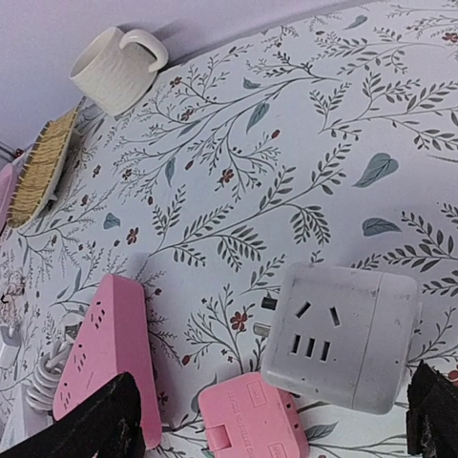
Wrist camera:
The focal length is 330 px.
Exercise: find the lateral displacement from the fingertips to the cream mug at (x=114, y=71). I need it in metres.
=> left 0.186 metres
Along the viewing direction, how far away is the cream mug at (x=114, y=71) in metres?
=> 0.328 metres
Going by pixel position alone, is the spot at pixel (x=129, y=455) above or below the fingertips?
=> below
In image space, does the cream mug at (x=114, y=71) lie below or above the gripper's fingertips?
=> above
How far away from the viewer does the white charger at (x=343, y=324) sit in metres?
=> 0.120 metres
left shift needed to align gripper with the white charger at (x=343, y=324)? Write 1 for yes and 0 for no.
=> 0
